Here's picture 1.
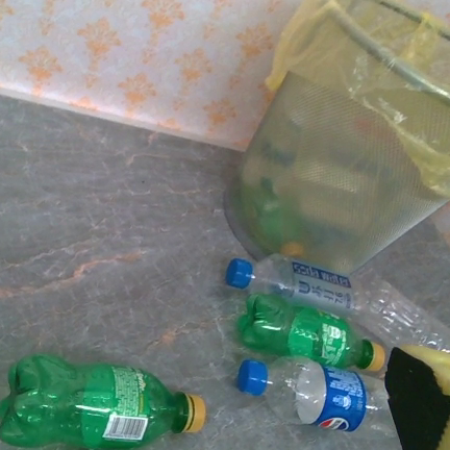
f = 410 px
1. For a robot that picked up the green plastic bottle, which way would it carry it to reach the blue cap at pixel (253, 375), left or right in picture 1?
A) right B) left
A
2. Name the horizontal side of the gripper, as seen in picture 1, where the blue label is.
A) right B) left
A
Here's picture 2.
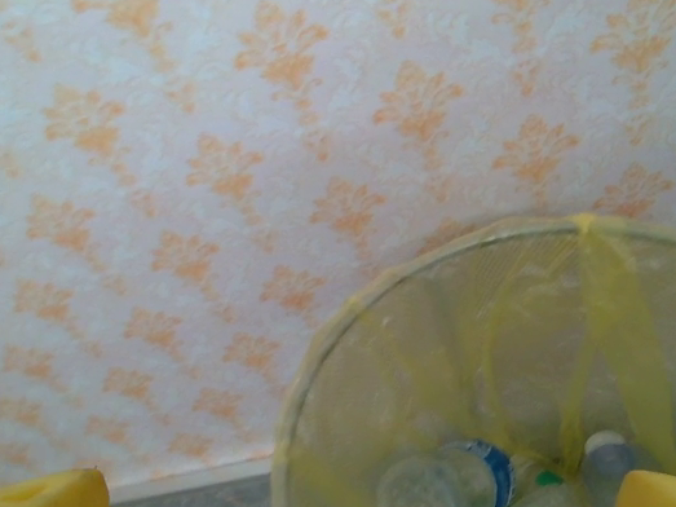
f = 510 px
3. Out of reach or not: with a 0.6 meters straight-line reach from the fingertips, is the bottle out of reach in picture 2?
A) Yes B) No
B
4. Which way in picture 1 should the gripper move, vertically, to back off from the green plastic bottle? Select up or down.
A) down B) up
B
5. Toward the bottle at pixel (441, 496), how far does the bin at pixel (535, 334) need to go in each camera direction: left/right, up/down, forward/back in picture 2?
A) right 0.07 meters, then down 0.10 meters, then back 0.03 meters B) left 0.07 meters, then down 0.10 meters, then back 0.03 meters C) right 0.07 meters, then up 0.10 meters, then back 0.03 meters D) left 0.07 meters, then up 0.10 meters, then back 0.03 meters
B
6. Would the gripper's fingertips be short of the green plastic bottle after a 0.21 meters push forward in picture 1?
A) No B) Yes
A
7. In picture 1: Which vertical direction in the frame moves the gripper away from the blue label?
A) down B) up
B
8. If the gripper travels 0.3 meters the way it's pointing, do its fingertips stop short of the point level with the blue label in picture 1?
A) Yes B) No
B
